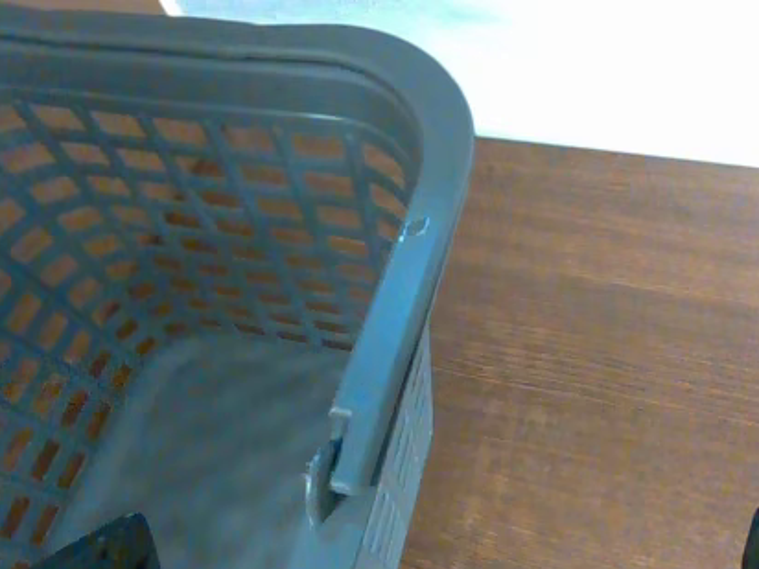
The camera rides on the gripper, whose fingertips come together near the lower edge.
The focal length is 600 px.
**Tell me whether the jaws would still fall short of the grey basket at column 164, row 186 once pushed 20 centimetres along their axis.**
Yes

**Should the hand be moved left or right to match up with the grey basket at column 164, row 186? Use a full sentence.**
With respect to the fingers, the grey basket at column 164, row 186 is located on the left.

